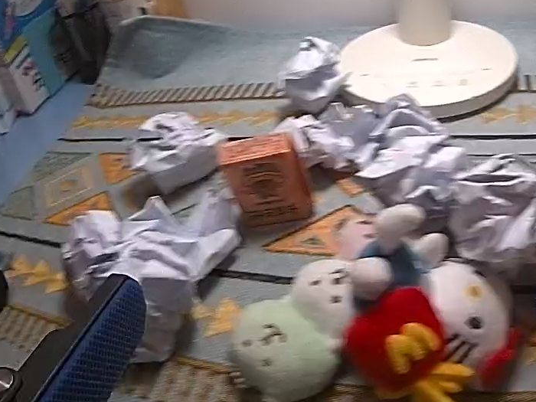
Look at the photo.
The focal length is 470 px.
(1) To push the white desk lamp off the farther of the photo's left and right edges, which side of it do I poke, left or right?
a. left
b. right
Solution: b
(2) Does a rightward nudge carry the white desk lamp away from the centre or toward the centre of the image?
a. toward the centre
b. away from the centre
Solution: b
